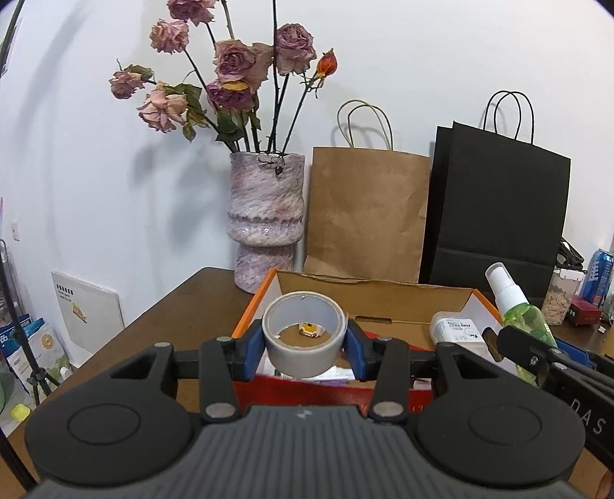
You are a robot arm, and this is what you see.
1. checking depth order, the white plastic container near 457,330 or pixel 98,95 nearer the camera?
the white plastic container near 457,330
2. So how far away from us is the brown table near 184,307 in this picture? Roughly is fine. Say it as you would aloud.
forty-three centimetres
3. Quick check: how far is the brown table near 184,307 from the brown paper bag near 367,215? Roughly is fine. Say it as you would aloud.
thirty-three centimetres
4. Which sits closer to the camera, the bottle near 524,321 or the orange-edged cardboard box near 441,301, in this frame?
the bottle
